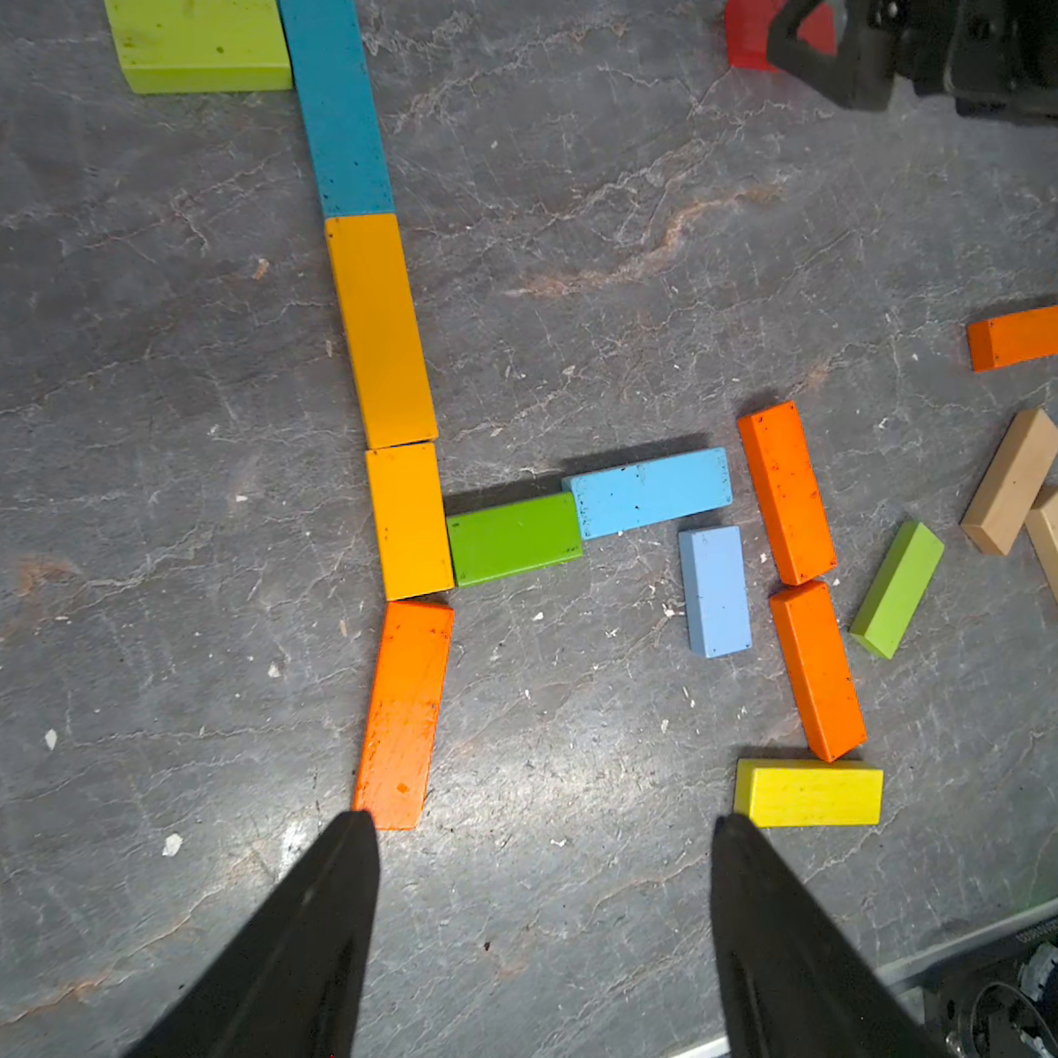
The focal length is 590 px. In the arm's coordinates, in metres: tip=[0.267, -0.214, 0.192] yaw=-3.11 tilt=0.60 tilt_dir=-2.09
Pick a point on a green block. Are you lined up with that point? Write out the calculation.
Green block: at (517, 538)
Where the gripper would land if it went straight down: (408, 652)
Gap right in the picture: about 0.047 m
Gap up in the picture: about 0.046 m
Picture right, in the arm's axes = (cos(yaw), sin(yaw)) = (cos(-3.11), sin(-3.11)) = (-1.000, -0.032)
Picture up, in the arm's axes = (-sin(yaw), cos(yaw)) = (0.032, -1.000)
Move = gap right * picture right + gap up * picture up = 0.047 * (-1.000, -0.032) + 0.046 * (0.032, -1.000) = (-0.046, -0.048) m
Goal = tip + move = (0.267, -0.214) + (-0.046, -0.048) = (0.221, -0.262) m
Length of the move = sqrt((-0.046)^2 + (-0.048)^2) = 0.066 m
Lined up (within 0.02 m)? 0.066 >= 0.02, so no
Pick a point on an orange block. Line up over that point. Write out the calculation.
Orange block: at (417, 622)
Where the gripper would land if it went straight down: (408, 652)
Gap right in the picture: about 0.003 m
Gap up in the picture: about 0.012 m
Picture right, in the arm's axes = (cos(yaw), sin(yaw)) = (cos(-3.11), sin(-3.11)) = (-1.000, -0.032)
Picture up, in the arm's axes = (-sin(yaw), cos(yaw)) = (0.032, -1.000)
Move = gap right * picture right + gap up * picture up = 0.003 * (-1.000, -0.032) + 0.012 * (0.032, -1.000) = (-0.003, -0.012) m
Goal = tip + move = (0.267, -0.214) + (-0.003, -0.012) = (0.264, -0.226) m
Length of the move = sqrt((-0.003)^2 + (-0.012)^2) = 0.012 m
Lined up already (within 0.02 m)? 0.012 < 0.02, so yes
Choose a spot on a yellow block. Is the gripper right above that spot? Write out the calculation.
Yellow block: at (364, 240)
Where the gripper would land if it went straight down: (408, 652)
Gap right in the picture: about -0.019 m
Gap up in the picture: about 0.162 m
Picture right, in the arm's axes = (cos(yaw), sin(yaw)) = (cos(-3.11), sin(-3.11)) = (-1.000, -0.032)
Picture up, in the arm's axes = (-sin(yaw), cos(yaw)) = (0.032, -1.000)
Move = gap right * picture right + gap up * picture up = -0.019 * (-1.000, -0.032) + 0.162 * (0.032, -1.000) = (0.024, -0.161) m
Goal = tip + move = (0.267, -0.214) + (0.024, -0.161) = (0.291, -0.375) m
Length of the move = sqrt(0.024^2 + (-0.161)^2) = 0.163 m
Lined up (within 0.02 m)? 0.163 >= 0.02, so no
